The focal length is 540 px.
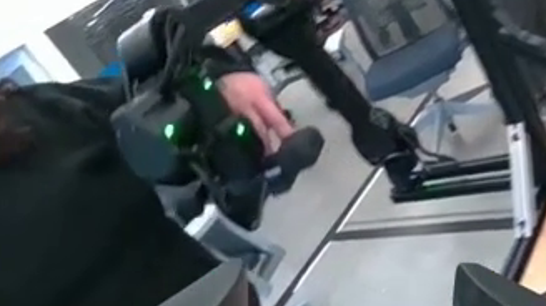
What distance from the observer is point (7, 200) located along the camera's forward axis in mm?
544

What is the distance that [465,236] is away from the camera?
211.5 cm

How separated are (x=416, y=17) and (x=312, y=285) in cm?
152.8

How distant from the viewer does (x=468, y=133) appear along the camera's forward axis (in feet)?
9.257

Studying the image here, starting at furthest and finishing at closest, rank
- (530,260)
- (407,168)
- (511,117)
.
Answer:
(407,168)
(511,117)
(530,260)

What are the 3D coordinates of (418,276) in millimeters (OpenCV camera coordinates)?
(578, 490, 2076)

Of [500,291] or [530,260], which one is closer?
[500,291]

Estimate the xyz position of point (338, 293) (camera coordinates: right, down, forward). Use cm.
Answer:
(28.9, 61.2, 230.2)

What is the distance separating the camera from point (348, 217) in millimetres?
2858

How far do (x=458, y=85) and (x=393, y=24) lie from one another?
1.790 feet

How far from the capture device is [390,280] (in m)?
2.167

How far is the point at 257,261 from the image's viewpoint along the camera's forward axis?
6.084 feet

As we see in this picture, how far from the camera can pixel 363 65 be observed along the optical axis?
10.253 feet

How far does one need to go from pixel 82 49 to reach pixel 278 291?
316.9cm

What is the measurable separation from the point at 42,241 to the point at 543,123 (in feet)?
2.036

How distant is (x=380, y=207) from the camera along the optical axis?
9.023 feet

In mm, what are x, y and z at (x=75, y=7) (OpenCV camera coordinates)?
(-1658, -1224, 4780)

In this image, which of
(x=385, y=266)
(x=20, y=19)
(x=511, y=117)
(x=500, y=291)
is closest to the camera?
(x=500, y=291)

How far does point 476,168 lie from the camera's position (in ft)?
2.803

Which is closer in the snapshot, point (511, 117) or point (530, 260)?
point (530, 260)

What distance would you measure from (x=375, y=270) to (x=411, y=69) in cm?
99.1

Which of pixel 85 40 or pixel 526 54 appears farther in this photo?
pixel 85 40

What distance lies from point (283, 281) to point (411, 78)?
1.179 meters
